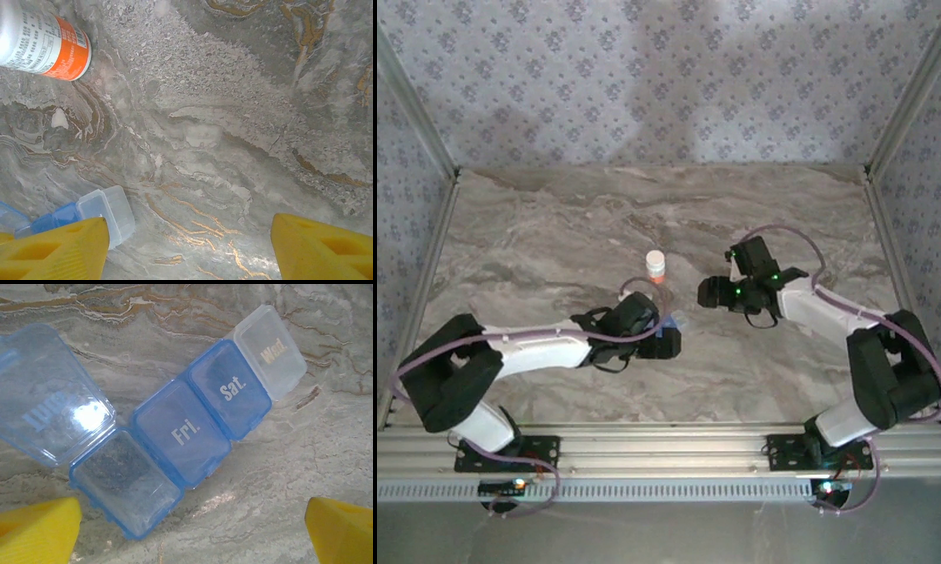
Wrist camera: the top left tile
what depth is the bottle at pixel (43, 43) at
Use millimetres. about 144 millimetres
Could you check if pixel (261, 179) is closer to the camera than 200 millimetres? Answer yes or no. yes
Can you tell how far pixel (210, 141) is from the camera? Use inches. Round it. about 6 inches
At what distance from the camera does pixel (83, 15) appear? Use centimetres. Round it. about 18 centimetres
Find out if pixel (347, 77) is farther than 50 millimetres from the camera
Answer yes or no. yes
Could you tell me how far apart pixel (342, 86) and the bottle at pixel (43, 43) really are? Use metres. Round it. about 0.18 metres
